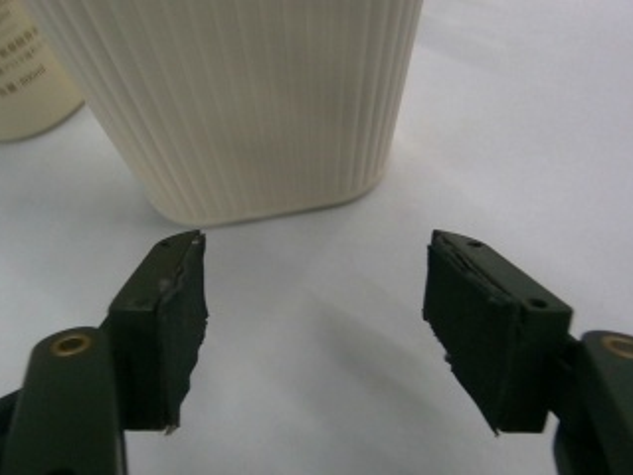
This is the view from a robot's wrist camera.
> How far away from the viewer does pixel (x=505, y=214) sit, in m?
0.163 m
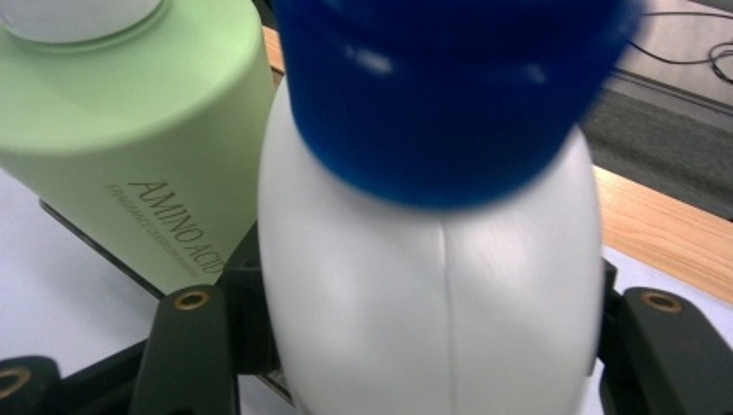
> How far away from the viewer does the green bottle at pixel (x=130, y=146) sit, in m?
0.083 m
